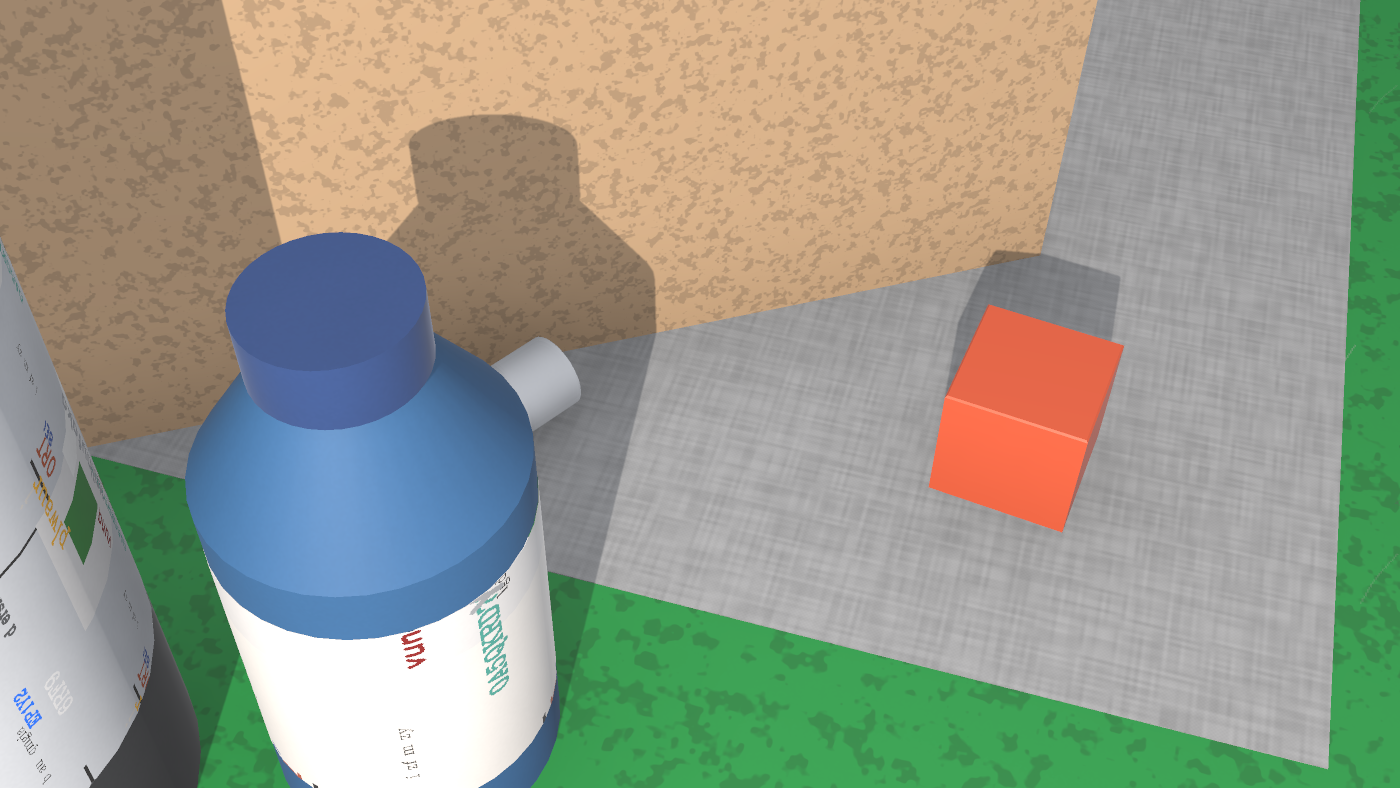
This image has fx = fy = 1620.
Query: Looking at this photo, what's the depth of the block at pixel [1024, 416]?
Result: Measured from the camera, the block at pixel [1024, 416] is 0.349 m away.
Query: Along the viewing direction, how far away is the bottle at pixel [376, 530]?
Result: Judging by eye, the bottle at pixel [376, 530] is 0.251 m from the camera.
Query: Is the surface at [443, 320] more remote from the camera than the surface at [355, 360]?
Result: Yes
Query: Distance of the surface at [355, 360] relative to the block at pixel [1024, 416]?
Result: A straight line from the block at pixel [1024, 416] to the surface at [355, 360] would be 0.164 m long.
Query: camera to the surface at [498, 520] distance pls
Result: From the viewpoint of this photo, the surface at [498, 520] is 0.262 m away.
